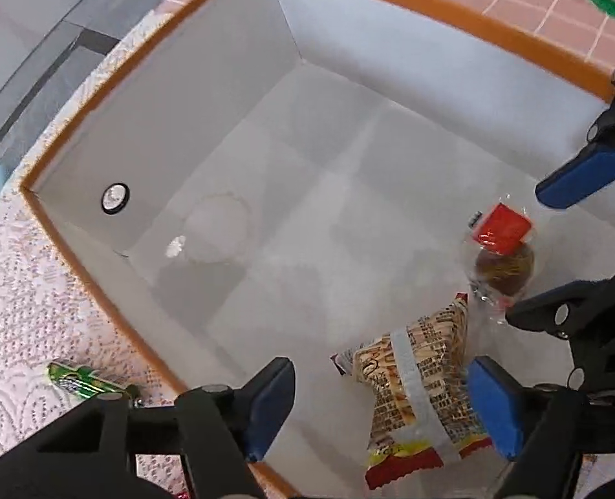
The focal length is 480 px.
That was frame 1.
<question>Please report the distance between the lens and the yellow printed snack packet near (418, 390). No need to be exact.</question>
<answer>About 0.20 metres</answer>
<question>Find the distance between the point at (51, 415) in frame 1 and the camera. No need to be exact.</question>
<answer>About 0.30 metres</answer>
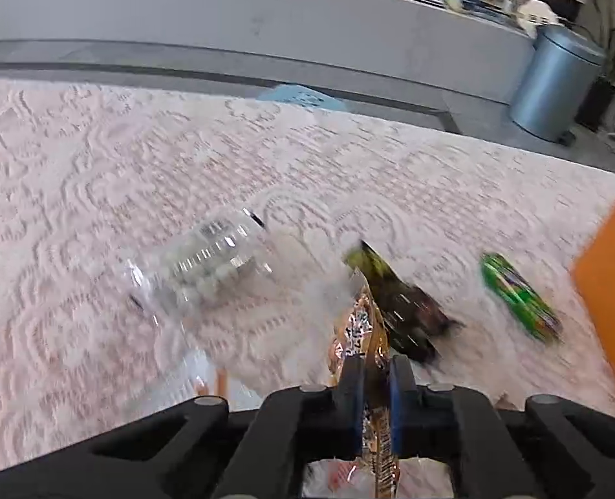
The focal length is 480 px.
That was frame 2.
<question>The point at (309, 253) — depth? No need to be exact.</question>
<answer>About 0.36 metres</answer>
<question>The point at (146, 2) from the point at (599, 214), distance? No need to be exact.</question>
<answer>About 1.52 metres</answer>
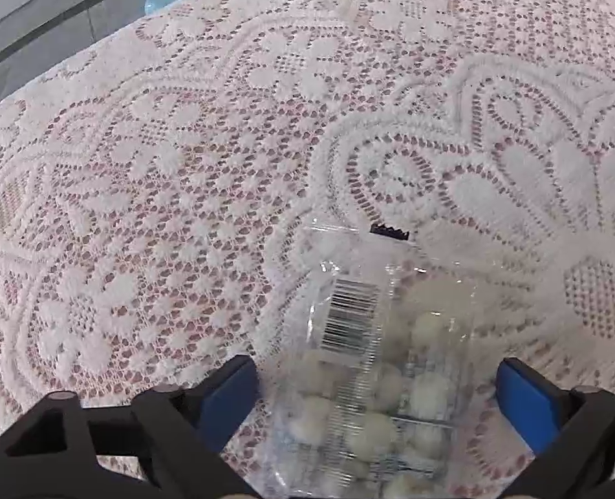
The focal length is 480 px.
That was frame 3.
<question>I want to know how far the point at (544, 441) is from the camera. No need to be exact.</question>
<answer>About 0.10 metres</answer>
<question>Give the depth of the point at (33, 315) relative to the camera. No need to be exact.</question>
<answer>About 0.18 metres</answer>
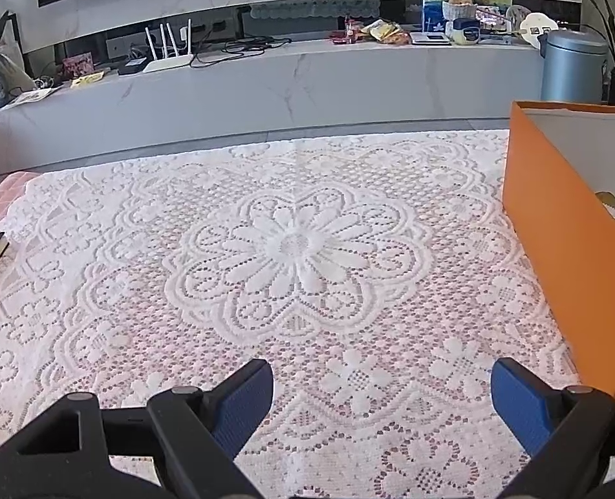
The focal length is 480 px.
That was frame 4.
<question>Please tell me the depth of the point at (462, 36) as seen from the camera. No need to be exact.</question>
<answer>About 1.66 metres</answer>
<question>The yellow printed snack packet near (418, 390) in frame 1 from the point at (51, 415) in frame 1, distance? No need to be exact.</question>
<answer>About 0.26 metres</answer>
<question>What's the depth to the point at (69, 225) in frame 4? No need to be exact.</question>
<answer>About 0.56 metres</answer>
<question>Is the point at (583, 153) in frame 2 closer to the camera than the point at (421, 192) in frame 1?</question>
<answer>No</answer>
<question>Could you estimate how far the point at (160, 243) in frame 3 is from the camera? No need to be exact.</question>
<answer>About 0.19 metres</answer>
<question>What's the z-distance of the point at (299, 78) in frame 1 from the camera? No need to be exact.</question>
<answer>About 0.35 metres</answer>
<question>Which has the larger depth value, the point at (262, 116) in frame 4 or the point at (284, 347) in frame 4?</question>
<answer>The point at (262, 116) in frame 4</answer>
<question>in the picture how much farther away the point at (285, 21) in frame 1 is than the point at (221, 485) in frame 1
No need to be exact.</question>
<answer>About 0.26 metres</answer>
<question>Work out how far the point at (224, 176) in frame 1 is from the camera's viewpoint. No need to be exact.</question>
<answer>About 0.33 metres</answer>
